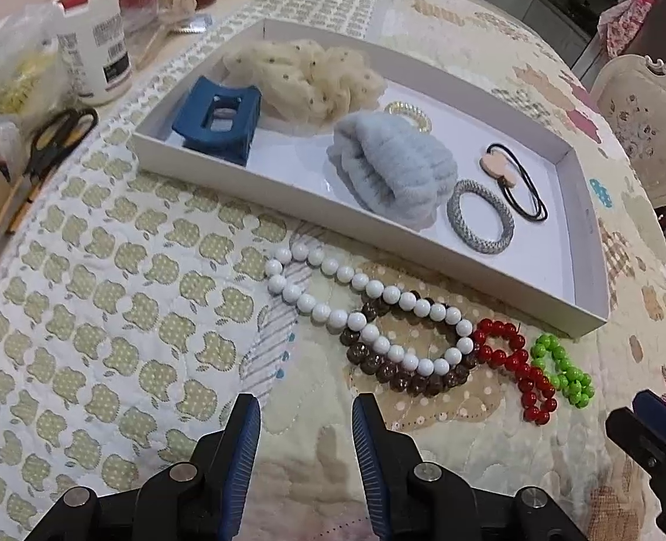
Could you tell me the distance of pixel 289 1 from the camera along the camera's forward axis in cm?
39.9

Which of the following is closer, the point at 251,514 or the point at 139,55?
the point at 251,514

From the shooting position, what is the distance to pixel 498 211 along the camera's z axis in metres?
0.25

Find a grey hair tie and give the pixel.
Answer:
[480,217]

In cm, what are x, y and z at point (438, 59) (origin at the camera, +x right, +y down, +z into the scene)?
(13.4, -26.5, 38.1)

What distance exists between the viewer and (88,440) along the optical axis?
5.08 inches

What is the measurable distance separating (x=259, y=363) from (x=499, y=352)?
13.6 centimetres

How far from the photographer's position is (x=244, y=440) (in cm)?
8.9

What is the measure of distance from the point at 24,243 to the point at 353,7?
0.50 metres

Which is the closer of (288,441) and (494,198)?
(288,441)

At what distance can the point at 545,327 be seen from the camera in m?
0.22

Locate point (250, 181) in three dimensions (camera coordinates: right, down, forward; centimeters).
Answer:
(-4.5, -5.0, 19.1)

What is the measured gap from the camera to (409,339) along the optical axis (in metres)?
0.19

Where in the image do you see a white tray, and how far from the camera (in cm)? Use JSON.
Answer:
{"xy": [586, 246], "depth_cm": 24.8}

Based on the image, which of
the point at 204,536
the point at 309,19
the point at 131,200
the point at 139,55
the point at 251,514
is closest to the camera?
the point at 204,536

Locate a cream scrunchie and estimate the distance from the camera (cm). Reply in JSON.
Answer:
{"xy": [307, 76], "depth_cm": 24.0}

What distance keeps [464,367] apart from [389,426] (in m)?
0.05

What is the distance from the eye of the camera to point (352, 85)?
0.24 m

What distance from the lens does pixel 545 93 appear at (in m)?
0.44

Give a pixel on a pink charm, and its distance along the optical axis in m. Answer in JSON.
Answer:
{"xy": [494, 164], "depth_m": 0.275}

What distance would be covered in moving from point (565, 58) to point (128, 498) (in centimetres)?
296.0

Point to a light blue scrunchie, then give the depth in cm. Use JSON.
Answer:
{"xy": [389, 170], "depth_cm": 19.9}
